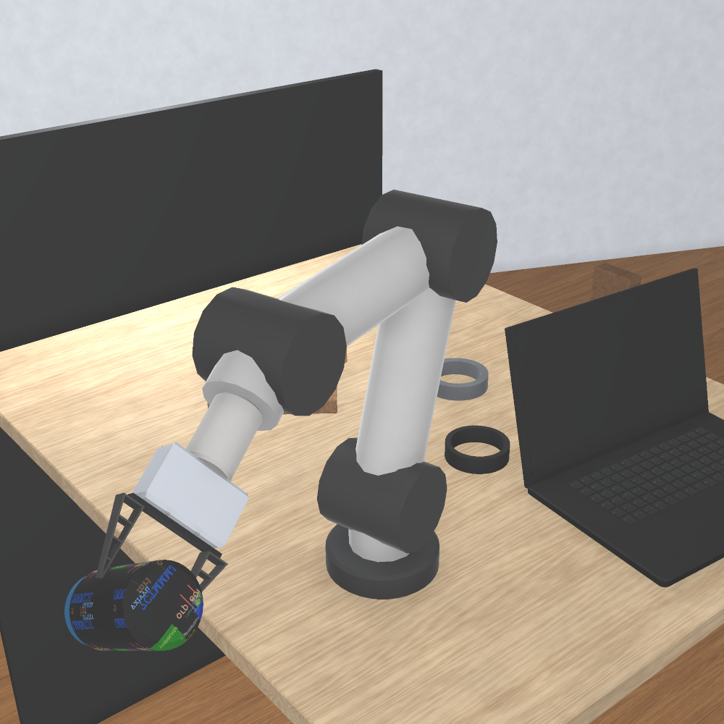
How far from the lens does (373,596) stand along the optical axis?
1202mm

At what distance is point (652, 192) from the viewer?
4500mm

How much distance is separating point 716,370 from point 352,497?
278.1 centimetres

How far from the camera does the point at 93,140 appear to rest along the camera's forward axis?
1.76 m

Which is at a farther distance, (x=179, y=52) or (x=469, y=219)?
(x=179, y=52)

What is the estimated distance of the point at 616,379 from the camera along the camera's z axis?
1.45 m

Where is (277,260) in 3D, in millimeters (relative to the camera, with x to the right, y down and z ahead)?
(-170, -206, 2101)

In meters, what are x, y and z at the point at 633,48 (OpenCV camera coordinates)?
(1.090, -1.258, 4.180)

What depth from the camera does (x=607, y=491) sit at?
1.38 meters

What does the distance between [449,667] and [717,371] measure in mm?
2802

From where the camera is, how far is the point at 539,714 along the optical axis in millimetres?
1050

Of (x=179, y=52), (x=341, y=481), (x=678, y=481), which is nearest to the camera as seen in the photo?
(x=341, y=481)

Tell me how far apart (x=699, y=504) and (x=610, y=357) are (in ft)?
0.76

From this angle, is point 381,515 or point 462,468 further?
point 462,468

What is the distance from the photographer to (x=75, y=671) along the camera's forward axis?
2147 mm

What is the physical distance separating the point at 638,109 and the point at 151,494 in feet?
12.56

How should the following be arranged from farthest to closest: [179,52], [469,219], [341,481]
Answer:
[179,52] → [341,481] → [469,219]

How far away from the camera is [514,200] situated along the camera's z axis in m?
4.34

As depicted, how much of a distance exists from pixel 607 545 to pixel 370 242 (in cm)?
49.2

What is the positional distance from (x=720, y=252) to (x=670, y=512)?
3.60m

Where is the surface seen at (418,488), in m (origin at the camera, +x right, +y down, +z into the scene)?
(0.064, 0.141, 1.164)

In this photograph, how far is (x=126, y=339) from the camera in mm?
1824

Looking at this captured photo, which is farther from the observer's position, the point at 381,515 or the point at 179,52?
the point at 179,52
